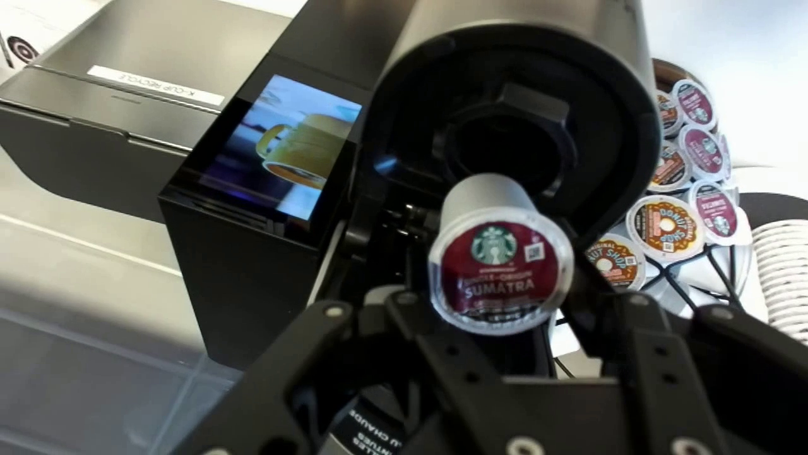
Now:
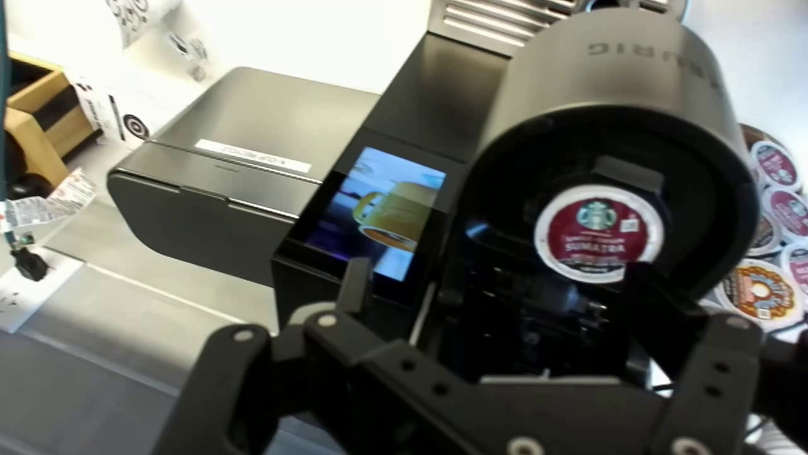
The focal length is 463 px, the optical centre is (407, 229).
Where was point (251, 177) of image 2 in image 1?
[156, 110]
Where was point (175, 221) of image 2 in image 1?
[71, 159]
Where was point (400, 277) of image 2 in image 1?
[306, 216]
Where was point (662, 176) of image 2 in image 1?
[568, 106]
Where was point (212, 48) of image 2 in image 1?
out of view
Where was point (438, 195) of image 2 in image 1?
[351, 129]
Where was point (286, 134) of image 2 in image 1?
[195, 61]
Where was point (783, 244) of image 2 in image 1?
[692, 180]
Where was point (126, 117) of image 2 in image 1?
[11, 40]
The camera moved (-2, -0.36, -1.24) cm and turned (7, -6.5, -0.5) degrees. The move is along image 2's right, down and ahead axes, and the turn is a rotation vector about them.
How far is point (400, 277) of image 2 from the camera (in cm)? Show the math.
Match in image 1: (306, 216)
Lens distortion: small
Corrected for the turn = (306, 216) rotated by (-7, 6.5, 0.5) degrees = (360, 272)
Shift in x = 360 − 400 = -40 px
Pixels from centre = 360 − 407 = -47 px
Depth = (focal length × move right − pixels from centre × move ahead) ÷ shift = (463 × (-2) − (-47) × (-1.24)) ÷ (-40) = (-926 − 58.28) ÷ (-40) = -984.28 ÷ (-40) = 24.6 cm
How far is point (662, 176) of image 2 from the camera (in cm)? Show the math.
Match in image 1: (568, 106)
Lens distortion: small
Corrected for the turn = (568, 106) rotated by (-7, 6.5, 0.5) degrees = (626, 162)
Shift in x = 626 − 662 = -36 px
Pixels from centre = 626 − 407 = 219 px
Depth = (focal length × move right − pixels from centre × move ahead) ÷ shift = (463 × (-2) − 219 × (-1.24)) ÷ (-36) = (-926 − (-271.56)) ÷ (-36) = -654.44 ÷ (-36) = 18.2 cm
